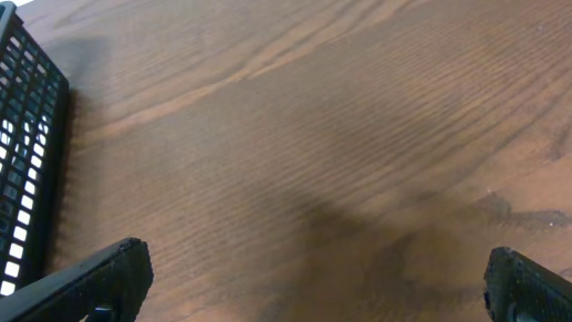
**The black basket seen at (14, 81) — left of the gripper or not?**
yes

**Is the gripper going to be short of the black basket even after moving 140 mm in the direction it points?**
yes

